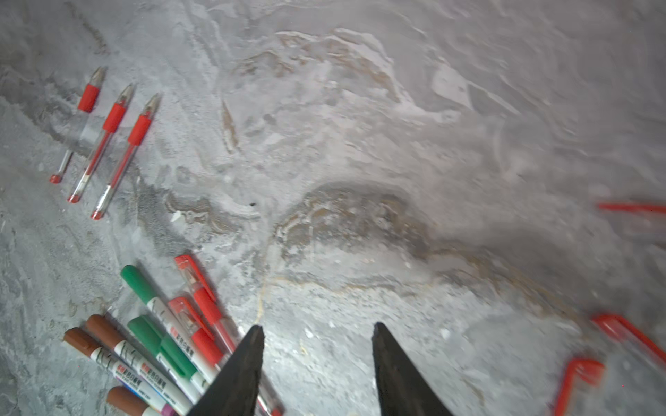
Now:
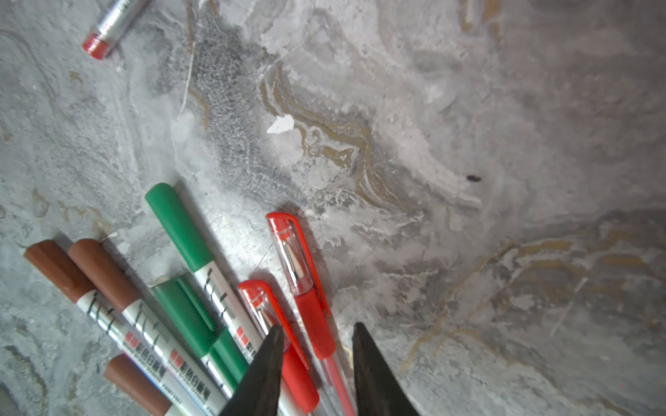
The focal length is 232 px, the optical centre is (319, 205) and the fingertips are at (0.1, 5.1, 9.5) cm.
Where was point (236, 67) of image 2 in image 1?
[154, 200]
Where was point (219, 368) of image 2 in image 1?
[165, 358]
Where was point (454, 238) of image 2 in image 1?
[255, 233]
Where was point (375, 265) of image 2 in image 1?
[229, 263]
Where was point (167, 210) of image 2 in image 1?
[131, 278]
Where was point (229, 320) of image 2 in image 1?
[166, 326]
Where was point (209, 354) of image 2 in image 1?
[159, 352]
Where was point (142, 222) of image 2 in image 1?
[123, 293]
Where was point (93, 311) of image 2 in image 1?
[99, 358]
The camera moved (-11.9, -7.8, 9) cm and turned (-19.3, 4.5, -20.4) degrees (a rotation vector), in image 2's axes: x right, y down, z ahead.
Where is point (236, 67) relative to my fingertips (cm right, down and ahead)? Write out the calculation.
In image 1: (154, 200)
Lens distortion: small
Without the rotation = (154, 200) rotated by (19.3, -4.5, 20.4) degrees = (133, 42)
Shift in x = 133 − 236 = -103 px
Pixels from centre = 133 − 319 = -186 px
Depth = (focal length × move right − pixels from centre × move ahead) / shift = (232 × (-11.9) − (-186) × 9) / (-103) = (-2760.8 − (-1674)) / (-103) = -1086.8 / (-103) = 10.6 cm
Right of the camera ≈ -3.8 cm
Down from the camera ≈ -5.9 cm
From the fingertips = (right, down, depth) − fingertips = (-3.8, -5.9, 10.6) − (0.1, 5.1, 9.5) = (-3.9, -11.0, 1.1) cm
Between the fingers? no
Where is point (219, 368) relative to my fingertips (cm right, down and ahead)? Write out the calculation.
In image 1: (165, 358)
Lens distortion: small
Without the rotation = (165, 358) rotated by (19.3, -4.5, 20.4) degrees = (128, 211)
Shift in y = 211 − 368 = -157 px
Pixels from centre = 211 − 205 = 6 px
Depth = (focal length × move down − pixels from centre × move ahead) / shift = (232 × (-7.8) − 6 × 9) / (-157) = (-1809.6 − 54) / (-157) = -1863.6 / (-157) = 11.9 cm
Right of the camera ≈ -5.1 cm
Down from the camera ≈ 7.9 cm
From the fingertips = (right, down, depth) − fingertips = (-5.1, 7.9, 11.9) − (0.1, 5.1, 9.5) = (-5.2, 2.8, 2.4) cm
Between the fingers? no
